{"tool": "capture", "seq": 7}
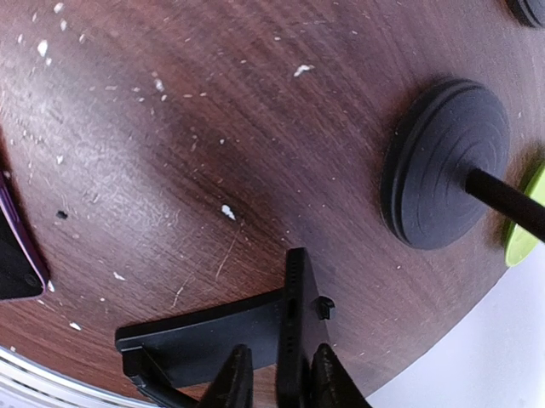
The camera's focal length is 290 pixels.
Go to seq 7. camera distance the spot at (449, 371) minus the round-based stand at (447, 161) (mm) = 201
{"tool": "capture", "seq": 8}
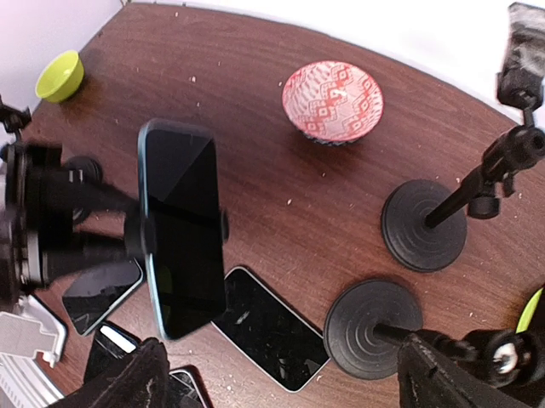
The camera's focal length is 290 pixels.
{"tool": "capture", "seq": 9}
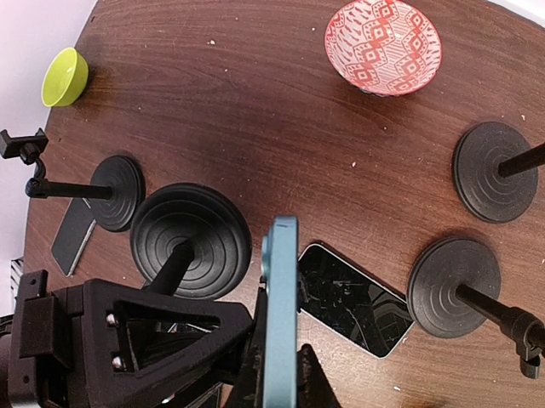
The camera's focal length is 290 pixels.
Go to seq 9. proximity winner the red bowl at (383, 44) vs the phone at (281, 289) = phone
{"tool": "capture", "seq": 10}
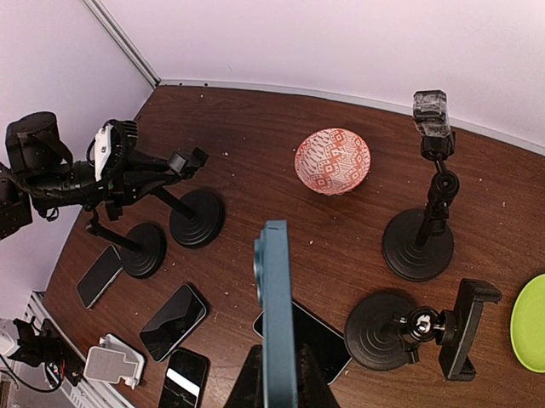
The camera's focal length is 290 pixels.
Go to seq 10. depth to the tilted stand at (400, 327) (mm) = 195
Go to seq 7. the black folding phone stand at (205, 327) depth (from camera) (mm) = 147
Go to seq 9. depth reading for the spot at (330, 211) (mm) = 305
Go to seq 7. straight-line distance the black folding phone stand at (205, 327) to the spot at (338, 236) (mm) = 90
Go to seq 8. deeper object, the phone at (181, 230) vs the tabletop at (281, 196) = tabletop
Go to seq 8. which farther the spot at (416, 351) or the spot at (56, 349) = spot at (56, 349)
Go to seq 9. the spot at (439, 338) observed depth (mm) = 268
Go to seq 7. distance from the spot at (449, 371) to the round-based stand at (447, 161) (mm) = 388
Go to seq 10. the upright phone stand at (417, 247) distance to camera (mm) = 378
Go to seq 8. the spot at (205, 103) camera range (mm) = 397
